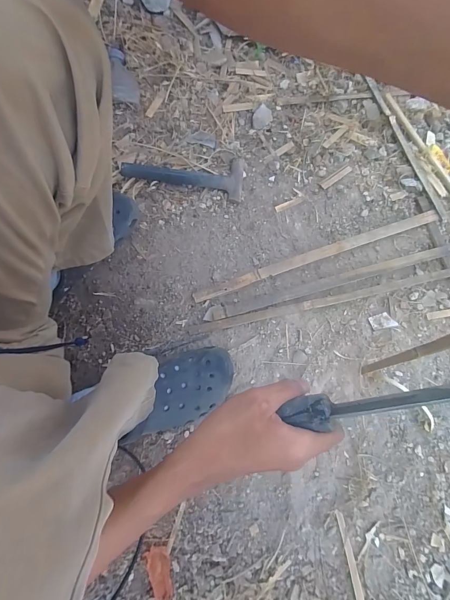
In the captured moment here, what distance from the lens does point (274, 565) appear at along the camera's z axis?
0.506m

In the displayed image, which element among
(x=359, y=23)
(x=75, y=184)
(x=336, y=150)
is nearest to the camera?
(x=359, y=23)

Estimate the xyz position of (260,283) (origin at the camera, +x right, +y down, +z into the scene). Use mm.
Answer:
(72, -35, 590)

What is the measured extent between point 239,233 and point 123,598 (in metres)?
0.623

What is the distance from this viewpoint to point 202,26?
25.50 inches

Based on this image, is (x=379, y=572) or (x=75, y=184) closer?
(x=75, y=184)

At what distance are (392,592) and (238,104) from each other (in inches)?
35.15

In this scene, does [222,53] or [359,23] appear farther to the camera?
[222,53]

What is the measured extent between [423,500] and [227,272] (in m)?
0.512

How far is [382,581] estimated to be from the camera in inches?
19.26

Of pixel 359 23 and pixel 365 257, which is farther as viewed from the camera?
pixel 365 257

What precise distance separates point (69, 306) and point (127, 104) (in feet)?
1.386

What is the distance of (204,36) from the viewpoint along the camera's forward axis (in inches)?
25.90

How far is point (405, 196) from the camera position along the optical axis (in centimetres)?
57.3

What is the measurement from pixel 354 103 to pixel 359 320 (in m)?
0.462

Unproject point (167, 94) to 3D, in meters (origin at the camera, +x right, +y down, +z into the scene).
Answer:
(-0.115, -0.431, 0.634)

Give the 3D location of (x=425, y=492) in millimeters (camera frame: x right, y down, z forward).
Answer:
(336, 318, 505)

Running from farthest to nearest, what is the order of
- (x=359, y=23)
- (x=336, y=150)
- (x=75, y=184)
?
(x=336, y=150), (x=75, y=184), (x=359, y=23)

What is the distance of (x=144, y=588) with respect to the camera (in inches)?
21.07

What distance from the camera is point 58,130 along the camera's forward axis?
202 mm

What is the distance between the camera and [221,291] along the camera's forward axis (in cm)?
56.4

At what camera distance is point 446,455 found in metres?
0.503

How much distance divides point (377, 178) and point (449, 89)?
1.783 ft
